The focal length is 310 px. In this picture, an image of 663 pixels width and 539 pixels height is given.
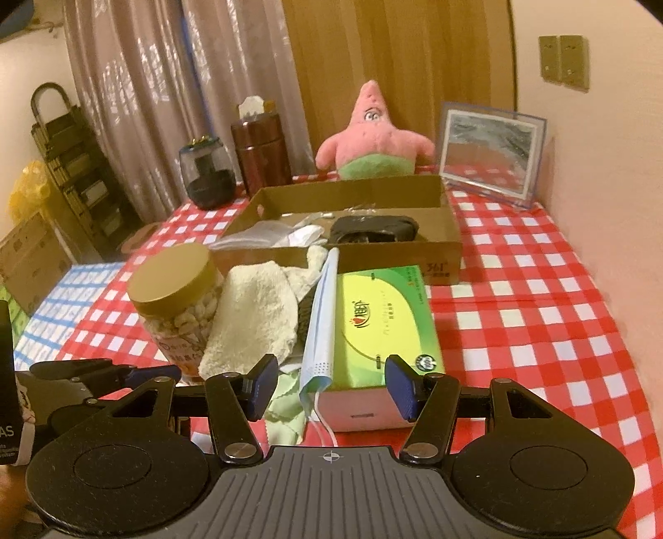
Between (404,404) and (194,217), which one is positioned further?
(194,217)

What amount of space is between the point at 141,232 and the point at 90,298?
3.686ft

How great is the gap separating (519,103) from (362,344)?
26.84 inches

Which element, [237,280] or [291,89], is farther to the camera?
[291,89]

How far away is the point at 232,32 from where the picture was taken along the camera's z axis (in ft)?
3.642

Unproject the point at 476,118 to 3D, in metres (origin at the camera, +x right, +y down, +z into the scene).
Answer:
(0.275, -0.318, 0.478)

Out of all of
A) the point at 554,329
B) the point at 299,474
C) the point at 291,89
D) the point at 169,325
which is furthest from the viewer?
the point at 291,89

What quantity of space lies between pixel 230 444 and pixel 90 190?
248.0 centimetres

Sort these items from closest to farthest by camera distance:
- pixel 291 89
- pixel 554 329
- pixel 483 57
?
pixel 554 329, pixel 483 57, pixel 291 89

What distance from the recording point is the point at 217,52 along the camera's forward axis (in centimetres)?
121.0

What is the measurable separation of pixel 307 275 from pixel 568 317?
313 millimetres

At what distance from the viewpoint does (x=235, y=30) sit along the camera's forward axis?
1.093 metres

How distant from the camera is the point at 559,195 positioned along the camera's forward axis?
0.424 meters

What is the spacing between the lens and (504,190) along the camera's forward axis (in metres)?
0.491

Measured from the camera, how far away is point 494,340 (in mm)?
298

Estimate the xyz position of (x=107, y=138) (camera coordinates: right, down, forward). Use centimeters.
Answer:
(-161.1, -106.3, 159.7)

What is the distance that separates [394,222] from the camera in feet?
1.274

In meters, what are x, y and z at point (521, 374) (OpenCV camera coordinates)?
(0.189, 0.088, 0.258)

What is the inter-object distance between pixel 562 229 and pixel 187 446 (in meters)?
0.584

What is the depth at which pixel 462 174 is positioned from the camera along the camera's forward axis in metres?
0.546

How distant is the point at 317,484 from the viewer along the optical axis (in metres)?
0.051

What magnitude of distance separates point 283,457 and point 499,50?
77.9 centimetres

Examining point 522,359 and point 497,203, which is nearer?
point 522,359
